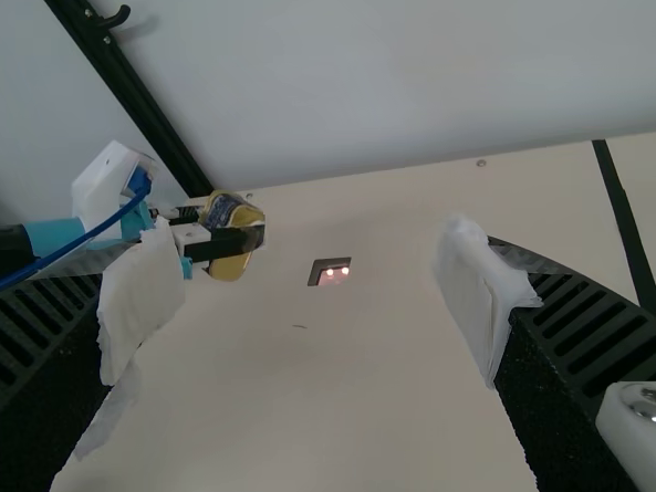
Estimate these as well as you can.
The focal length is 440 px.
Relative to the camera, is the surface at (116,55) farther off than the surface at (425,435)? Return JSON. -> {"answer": true}
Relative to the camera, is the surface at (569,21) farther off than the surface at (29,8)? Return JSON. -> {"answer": false}
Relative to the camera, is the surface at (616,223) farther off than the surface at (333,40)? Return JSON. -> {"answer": false}
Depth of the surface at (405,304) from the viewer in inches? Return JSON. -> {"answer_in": 22.2}
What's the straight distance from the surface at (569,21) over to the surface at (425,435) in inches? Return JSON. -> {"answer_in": 22.3}
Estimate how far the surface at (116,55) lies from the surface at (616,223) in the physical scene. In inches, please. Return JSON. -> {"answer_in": 31.7}
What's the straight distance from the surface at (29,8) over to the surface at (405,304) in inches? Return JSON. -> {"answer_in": 30.4}
